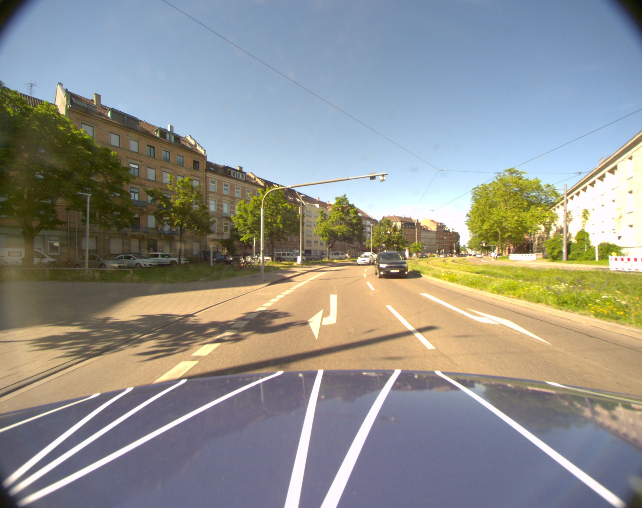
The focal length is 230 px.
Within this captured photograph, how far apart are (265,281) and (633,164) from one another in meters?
37.3

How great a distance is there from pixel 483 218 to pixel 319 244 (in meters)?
39.7

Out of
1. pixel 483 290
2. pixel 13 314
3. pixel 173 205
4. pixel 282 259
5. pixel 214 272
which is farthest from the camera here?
pixel 282 259

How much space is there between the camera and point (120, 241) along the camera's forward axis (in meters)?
30.3

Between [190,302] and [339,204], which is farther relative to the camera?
[339,204]

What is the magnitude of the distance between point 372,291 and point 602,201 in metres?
40.6

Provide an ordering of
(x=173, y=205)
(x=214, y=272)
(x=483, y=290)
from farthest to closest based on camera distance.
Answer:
(x=173, y=205)
(x=214, y=272)
(x=483, y=290)

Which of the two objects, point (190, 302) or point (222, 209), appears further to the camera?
point (222, 209)

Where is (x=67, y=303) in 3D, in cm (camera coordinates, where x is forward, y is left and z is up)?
(756, 844, -165)

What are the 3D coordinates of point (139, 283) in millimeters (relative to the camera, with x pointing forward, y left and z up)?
(11754, 9361, -1537)

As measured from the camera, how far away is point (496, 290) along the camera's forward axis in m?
8.21

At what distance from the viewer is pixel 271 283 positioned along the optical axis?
1325 centimetres

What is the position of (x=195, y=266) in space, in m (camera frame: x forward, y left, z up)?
(24.30, 13.42, -1.30)

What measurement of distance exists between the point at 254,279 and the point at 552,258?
117ft

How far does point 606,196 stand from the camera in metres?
28.3

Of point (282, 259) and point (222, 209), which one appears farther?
point (222, 209)

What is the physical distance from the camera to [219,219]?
41744 mm

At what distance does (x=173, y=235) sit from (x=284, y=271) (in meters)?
23.3

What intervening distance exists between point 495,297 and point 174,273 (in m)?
19.8

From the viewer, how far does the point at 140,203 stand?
3119 cm

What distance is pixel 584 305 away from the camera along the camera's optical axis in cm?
558

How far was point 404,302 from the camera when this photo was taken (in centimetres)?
787

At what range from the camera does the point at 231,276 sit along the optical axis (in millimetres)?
15290
